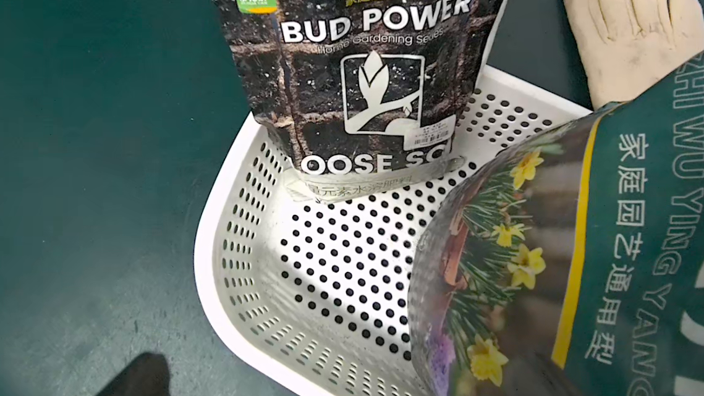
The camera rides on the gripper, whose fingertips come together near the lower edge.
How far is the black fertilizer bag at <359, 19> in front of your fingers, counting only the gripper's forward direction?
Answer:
17 centimeters
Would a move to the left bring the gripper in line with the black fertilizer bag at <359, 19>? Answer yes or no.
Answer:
No
